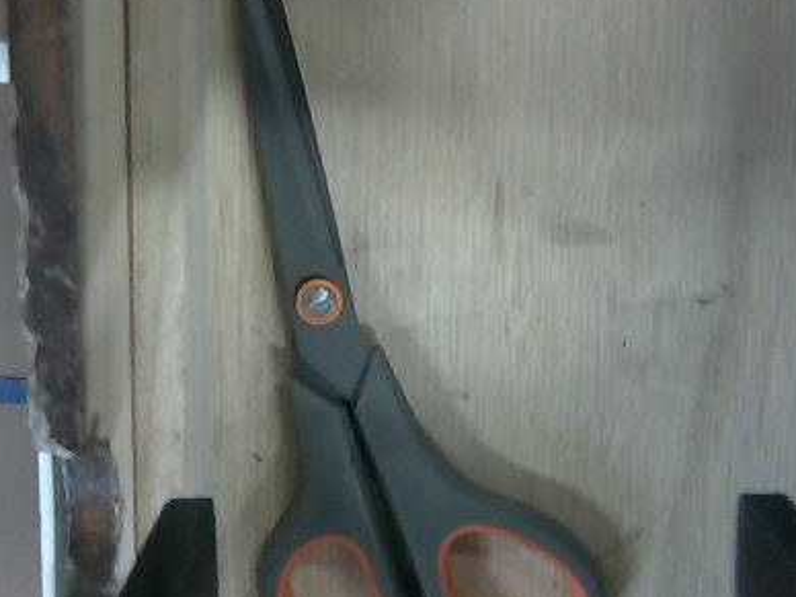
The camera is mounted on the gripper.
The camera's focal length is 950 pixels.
you're the gripper. is the handle located at (440, 509) less than 10 centimetres from your fingertips? Yes or no?
=> yes
